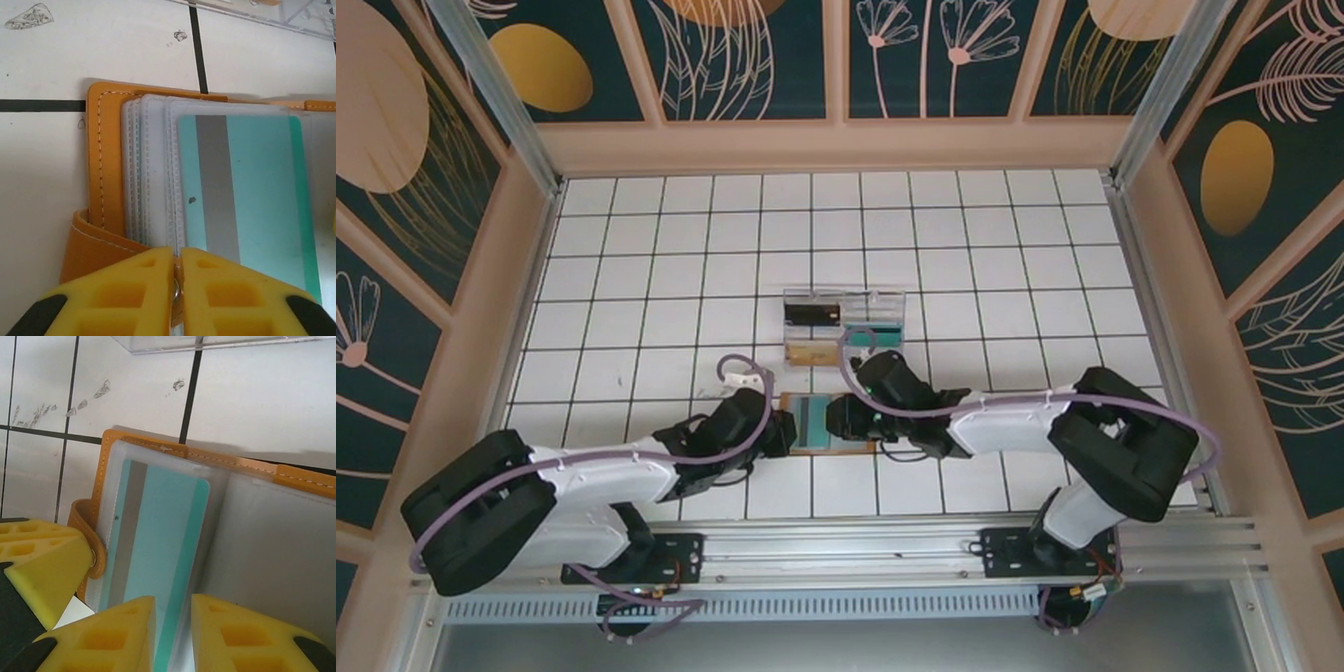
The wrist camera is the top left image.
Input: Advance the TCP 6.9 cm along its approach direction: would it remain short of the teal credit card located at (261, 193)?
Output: no
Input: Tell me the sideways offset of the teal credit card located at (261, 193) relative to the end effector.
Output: right 0.033 m
